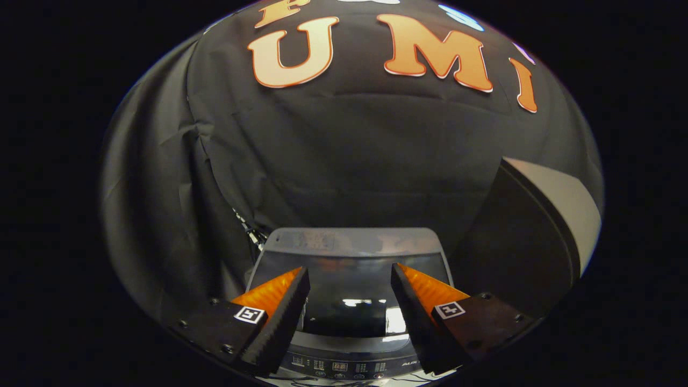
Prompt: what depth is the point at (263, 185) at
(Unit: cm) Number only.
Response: 64.9

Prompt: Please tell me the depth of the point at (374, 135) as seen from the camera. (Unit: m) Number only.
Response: 0.480

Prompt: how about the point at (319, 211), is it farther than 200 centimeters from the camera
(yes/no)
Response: no

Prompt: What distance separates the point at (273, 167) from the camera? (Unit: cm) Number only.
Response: 59.6

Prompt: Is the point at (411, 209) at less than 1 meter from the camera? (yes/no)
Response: yes

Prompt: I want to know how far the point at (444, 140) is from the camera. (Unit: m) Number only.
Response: 0.451

